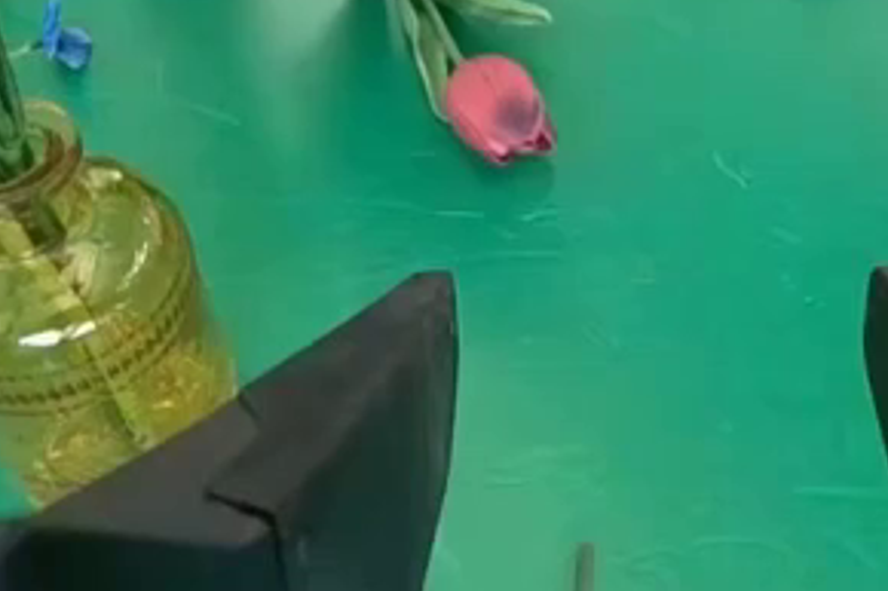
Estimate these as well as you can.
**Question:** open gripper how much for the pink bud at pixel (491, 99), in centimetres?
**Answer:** Maybe 3.6 centimetres.

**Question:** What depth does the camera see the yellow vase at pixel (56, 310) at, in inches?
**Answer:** The depth is 8.6 inches.

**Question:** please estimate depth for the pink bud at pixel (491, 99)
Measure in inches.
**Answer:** 14.7 inches.

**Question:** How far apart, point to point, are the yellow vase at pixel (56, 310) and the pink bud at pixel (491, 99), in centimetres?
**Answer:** About 18.8 centimetres apart.

